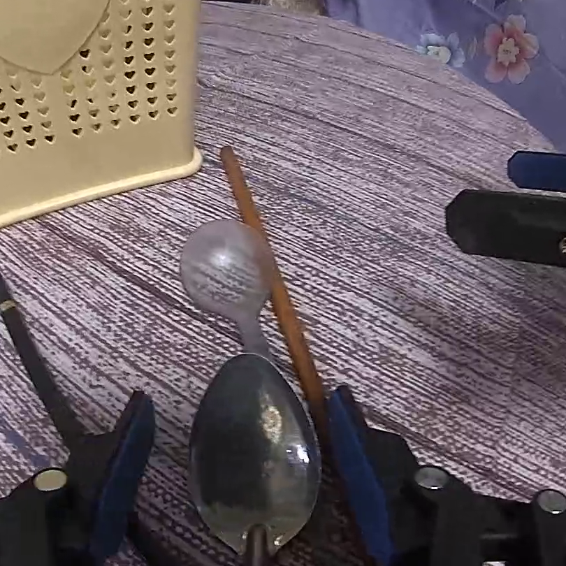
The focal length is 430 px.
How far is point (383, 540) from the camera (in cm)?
6.3
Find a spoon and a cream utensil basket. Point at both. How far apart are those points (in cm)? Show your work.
Spoon: at (225, 255), depth ≈ 15.6 cm
Cream utensil basket: at (38, 5), depth ≈ 11.9 cm
Difference across the image ≈ 11.4 cm
Depth difference = 15.6 - 11.9 = 3.7 cm
Distance = sqrt(difference across the image^2 + depth difference^2) = sqrt(11.4^2 + 3.7^2) = 12.0 cm
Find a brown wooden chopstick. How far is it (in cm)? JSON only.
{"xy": [279, 295], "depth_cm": 15.6}
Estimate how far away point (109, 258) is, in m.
0.17
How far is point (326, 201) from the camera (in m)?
0.20
